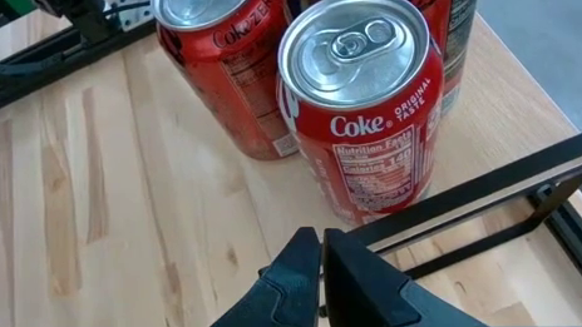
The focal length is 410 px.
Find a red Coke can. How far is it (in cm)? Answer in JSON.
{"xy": [360, 95], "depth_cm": 13.9}
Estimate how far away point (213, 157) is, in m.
0.472
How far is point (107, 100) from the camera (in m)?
0.556
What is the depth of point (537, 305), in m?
0.326
